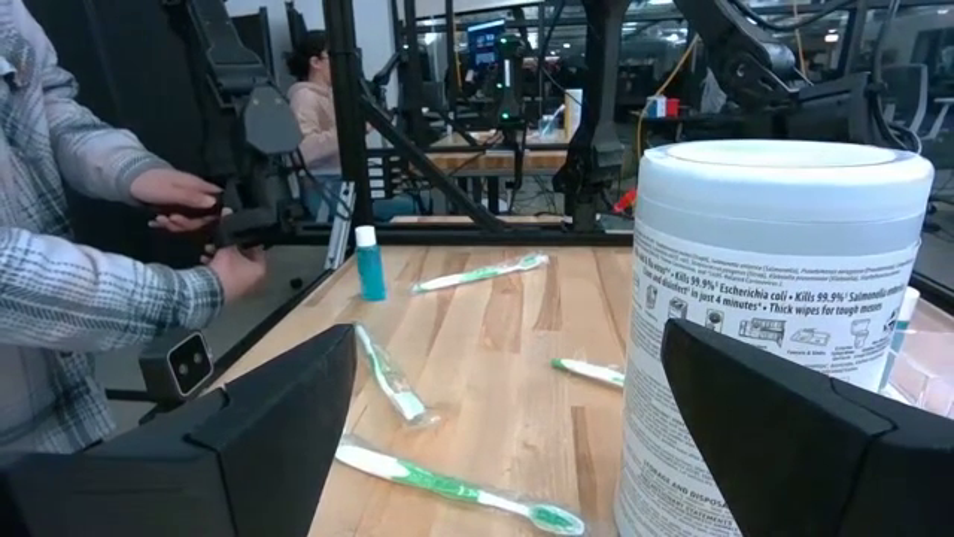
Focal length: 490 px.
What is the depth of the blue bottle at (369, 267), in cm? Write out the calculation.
True size ≈ 9.5 cm
Edge pixels: (363, 225), (375, 300)
Apparent size = √((375 - 363)² + (300 - 225)²) = 76 px
Depth = focal length · true size / apparent size = 490 · 9.5 / 76 = 61.2 cm
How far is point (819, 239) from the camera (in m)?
0.137
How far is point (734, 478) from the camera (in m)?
0.090
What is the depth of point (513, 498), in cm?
30.3
